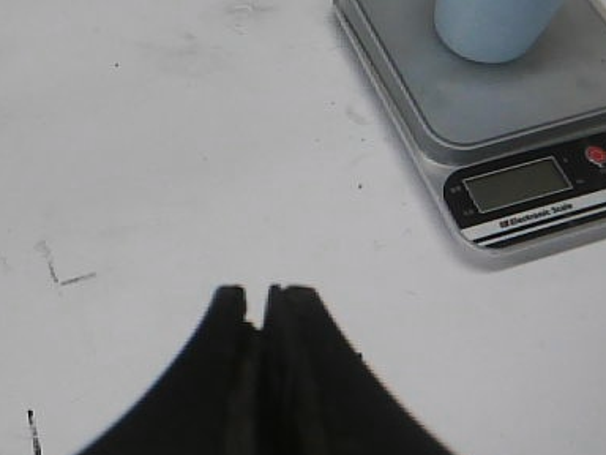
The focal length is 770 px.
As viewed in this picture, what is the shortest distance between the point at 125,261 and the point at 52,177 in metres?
0.07

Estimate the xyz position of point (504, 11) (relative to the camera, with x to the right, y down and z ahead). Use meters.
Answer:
(0.100, -0.107, 0.383)

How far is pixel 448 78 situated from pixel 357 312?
13.7cm

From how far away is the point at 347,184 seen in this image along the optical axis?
42.4cm

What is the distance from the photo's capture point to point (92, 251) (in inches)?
15.41

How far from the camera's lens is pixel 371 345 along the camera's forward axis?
14.93 inches

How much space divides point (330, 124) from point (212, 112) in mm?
69

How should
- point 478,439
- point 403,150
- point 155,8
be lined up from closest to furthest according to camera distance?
point 478,439 < point 403,150 < point 155,8

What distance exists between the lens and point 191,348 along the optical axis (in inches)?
3.99

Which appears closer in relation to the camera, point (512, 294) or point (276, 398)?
point (276, 398)

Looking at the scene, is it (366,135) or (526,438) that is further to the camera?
(366,135)

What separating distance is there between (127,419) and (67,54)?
16.26 inches

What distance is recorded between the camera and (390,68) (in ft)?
1.38

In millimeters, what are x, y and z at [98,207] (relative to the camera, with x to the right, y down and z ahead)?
(-108, -10, 405)

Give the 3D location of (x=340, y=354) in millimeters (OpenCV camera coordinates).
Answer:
(5, 16, 100)

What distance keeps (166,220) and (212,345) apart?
12.17 inches

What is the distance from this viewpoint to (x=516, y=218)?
0.40 m

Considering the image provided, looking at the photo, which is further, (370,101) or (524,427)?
(370,101)

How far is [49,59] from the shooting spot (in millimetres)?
453

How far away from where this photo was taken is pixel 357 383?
0.302 feet

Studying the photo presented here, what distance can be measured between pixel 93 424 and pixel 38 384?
0.106 ft

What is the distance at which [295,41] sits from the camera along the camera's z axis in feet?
1.56

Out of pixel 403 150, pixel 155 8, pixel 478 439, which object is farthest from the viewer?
pixel 155 8
